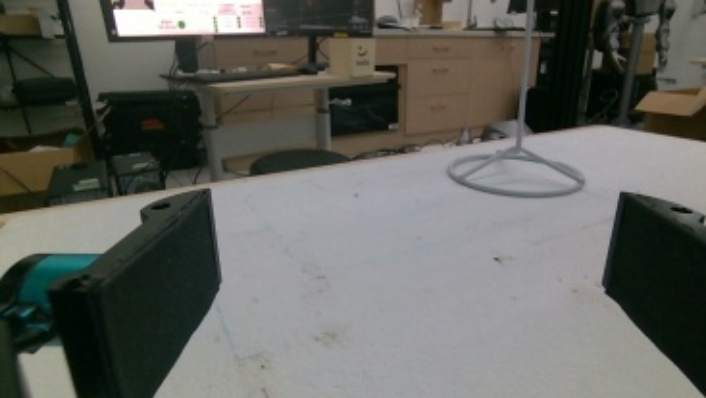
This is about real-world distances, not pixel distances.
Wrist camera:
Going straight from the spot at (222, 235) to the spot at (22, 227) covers 0.17 metres.
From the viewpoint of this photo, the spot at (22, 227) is 0.34 metres away.
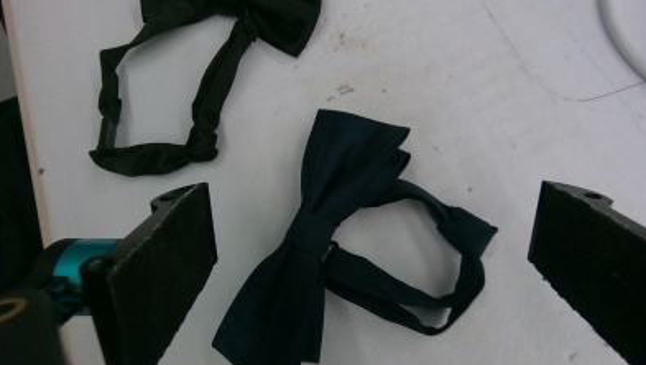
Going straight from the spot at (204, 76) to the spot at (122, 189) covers 0.07 metres.
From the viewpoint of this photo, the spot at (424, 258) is 0.17 metres away.
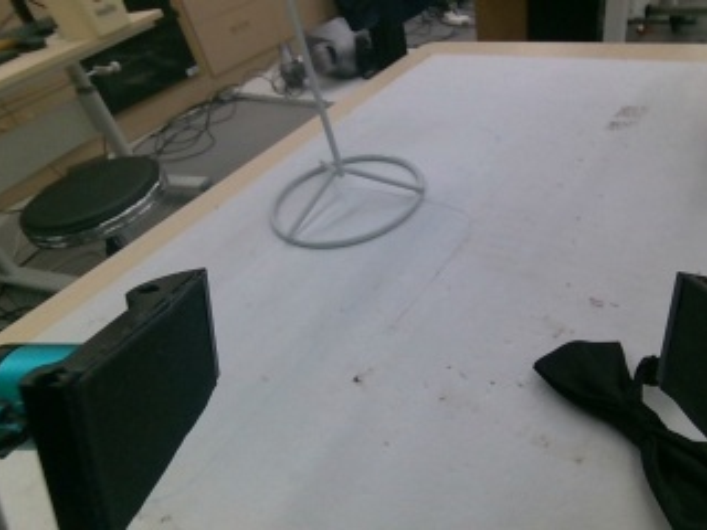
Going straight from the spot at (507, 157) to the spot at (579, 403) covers 0.25 metres.
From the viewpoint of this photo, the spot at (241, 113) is 2.56 metres away.
